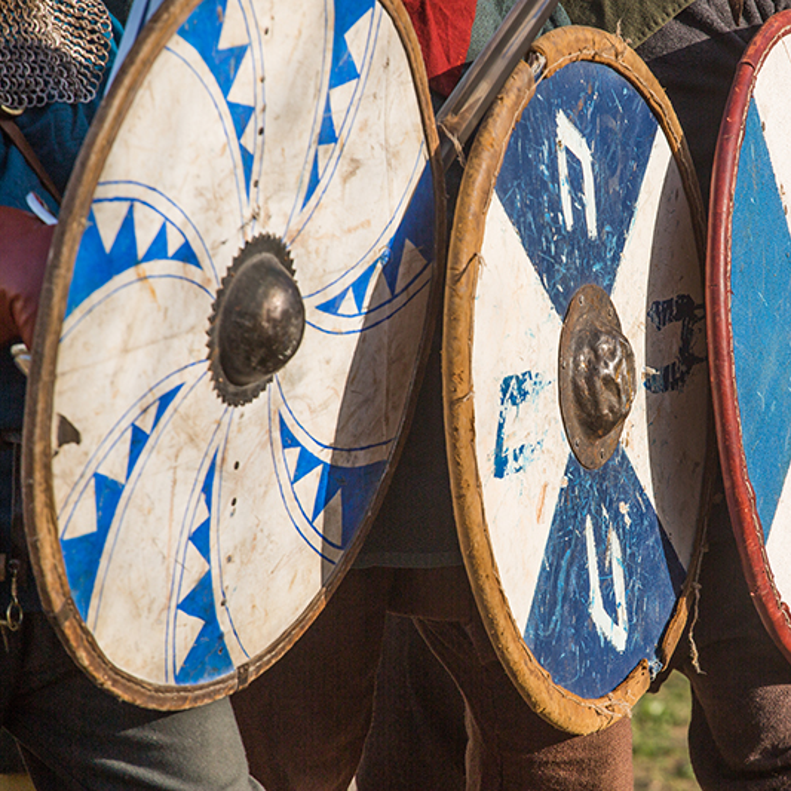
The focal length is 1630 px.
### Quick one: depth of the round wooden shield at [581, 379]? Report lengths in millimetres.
Close to 1928 millimetres.

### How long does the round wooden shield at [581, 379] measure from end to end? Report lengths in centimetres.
Best guess, 83.0 centimetres.

